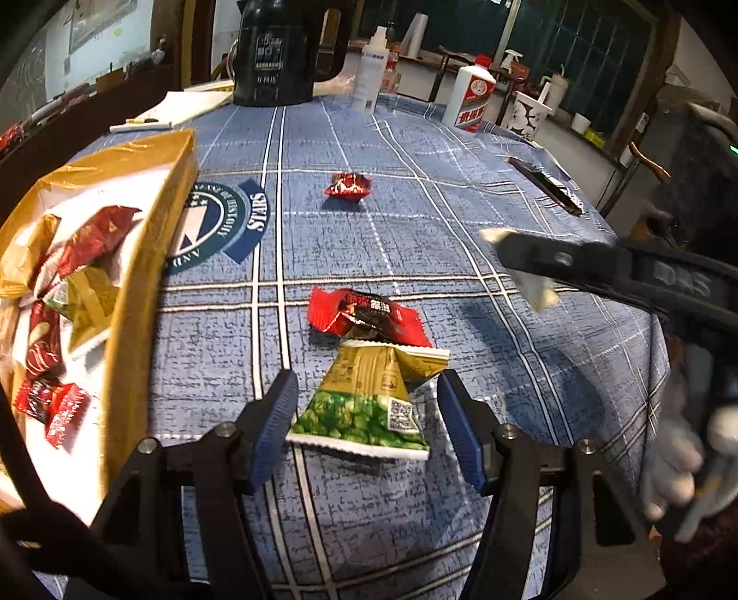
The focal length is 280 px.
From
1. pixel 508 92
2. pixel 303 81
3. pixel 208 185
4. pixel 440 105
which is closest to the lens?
pixel 208 185

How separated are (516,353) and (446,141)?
0.349m

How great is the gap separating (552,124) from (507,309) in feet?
5.289

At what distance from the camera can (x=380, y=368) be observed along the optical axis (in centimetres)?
10.3

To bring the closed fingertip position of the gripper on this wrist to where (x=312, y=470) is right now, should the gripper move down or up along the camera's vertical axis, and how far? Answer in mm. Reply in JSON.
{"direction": "down", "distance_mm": 34}

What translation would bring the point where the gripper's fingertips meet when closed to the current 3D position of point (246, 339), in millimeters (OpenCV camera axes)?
(-60, -17, 3)

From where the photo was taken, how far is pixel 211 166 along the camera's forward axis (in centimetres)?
22.9

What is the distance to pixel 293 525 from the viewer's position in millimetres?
85

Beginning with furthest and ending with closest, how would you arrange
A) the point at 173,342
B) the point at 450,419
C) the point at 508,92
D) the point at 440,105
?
the point at 508,92, the point at 440,105, the point at 173,342, the point at 450,419

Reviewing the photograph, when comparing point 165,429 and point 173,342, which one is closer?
point 165,429

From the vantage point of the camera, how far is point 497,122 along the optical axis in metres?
1.145

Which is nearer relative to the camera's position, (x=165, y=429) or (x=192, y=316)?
(x=165, y=429)

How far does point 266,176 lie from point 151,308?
0.165 metres

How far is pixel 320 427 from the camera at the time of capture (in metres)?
0.092

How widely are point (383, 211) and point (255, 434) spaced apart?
19.5 centimetres

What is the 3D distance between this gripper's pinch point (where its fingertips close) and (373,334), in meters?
0.021

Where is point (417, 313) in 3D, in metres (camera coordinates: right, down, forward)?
(0.029, 0.005, 0.156)

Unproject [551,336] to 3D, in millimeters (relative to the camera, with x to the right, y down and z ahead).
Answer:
(138, 24, 178)

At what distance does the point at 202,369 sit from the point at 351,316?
0.078m

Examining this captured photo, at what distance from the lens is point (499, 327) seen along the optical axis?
6.77 inches

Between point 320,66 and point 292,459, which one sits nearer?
point 292,459

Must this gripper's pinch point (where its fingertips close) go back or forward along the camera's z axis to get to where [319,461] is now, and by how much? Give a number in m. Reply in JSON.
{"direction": "back", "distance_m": 0.025}

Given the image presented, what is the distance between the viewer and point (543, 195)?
35.5 cm

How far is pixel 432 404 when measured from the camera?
0.131 m

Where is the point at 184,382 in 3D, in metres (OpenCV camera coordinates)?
(-0.086, 0.037, 0.111)

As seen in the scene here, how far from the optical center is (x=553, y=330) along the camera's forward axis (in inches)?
7.18

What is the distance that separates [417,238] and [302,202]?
94 mm
